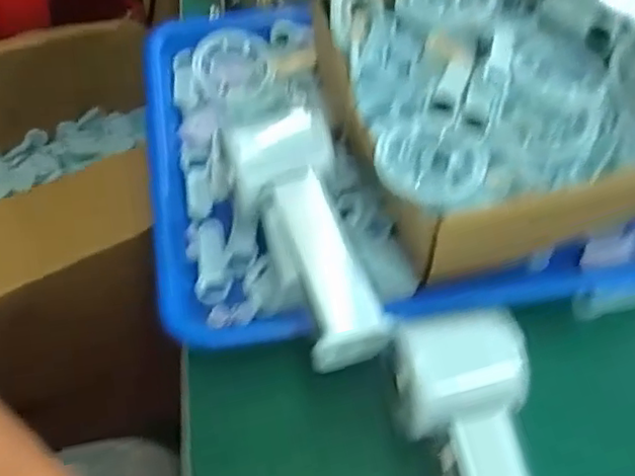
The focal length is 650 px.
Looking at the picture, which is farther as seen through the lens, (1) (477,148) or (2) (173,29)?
(2) (173,29)

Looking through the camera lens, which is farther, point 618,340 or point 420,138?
point 618,340

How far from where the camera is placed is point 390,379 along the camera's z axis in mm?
332

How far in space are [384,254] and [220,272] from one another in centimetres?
9.8

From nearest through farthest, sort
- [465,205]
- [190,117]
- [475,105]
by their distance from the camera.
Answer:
[465,205], [475,105], [190,117]

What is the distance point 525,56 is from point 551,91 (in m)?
0.029

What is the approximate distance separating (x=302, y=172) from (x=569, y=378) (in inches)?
7.92

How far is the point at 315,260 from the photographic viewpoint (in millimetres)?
340

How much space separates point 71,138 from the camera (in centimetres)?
90.9

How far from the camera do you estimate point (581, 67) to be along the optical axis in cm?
38.0

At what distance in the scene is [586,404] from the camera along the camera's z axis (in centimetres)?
38.8

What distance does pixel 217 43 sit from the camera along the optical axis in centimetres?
46.5

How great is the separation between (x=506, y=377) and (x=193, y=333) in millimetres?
163

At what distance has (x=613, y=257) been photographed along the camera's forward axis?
1.289 ft

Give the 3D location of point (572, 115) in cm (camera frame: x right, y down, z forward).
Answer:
(14.0, -6.7, 36.2)

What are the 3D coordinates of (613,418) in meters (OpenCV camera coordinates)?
(0.172, 0.105, 0.382)

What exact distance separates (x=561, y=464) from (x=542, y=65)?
0.234 metres

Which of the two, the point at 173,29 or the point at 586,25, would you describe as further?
the point at 173,29

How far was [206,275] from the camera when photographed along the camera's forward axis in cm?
38.7

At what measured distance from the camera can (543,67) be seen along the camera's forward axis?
1.278 ft

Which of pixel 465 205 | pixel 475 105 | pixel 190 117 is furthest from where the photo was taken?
pixel 190 117

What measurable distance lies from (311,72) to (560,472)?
0.989ft

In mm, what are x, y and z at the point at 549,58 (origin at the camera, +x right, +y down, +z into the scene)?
(138, -107, 391)
